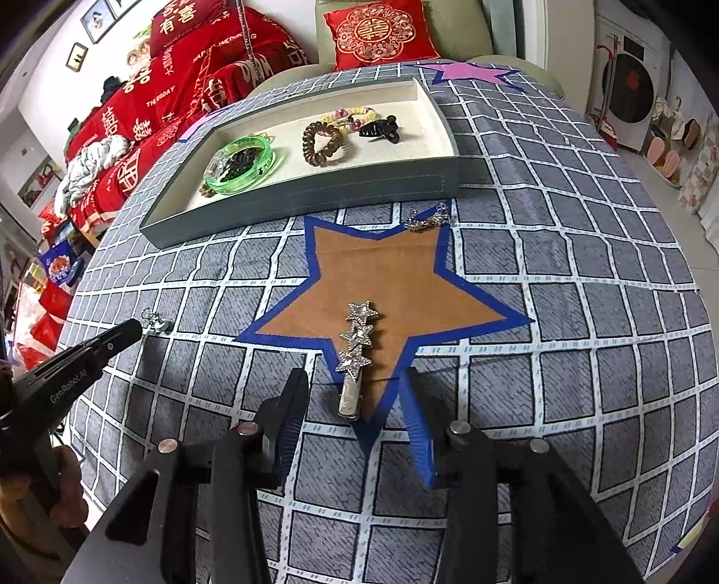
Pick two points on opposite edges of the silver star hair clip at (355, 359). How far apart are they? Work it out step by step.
Physical size ≈ 1.6 cm
Edge pixels: (339, 357), (371, 362)
Apparent size = √((371 - 339)² + (362 - 357)²) = 32 px
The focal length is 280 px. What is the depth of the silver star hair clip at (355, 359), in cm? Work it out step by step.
Distance = focal length × physical size / apparent size = 280 × 1.6 / 32 = 14.0 cm
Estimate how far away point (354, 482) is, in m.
0.109
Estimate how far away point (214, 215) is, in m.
0.196
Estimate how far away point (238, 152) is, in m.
0.259
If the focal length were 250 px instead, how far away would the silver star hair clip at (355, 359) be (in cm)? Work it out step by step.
Distance = focal length × physical size / apparent size = 250 × 1.6 / 32 = 12.5 cm
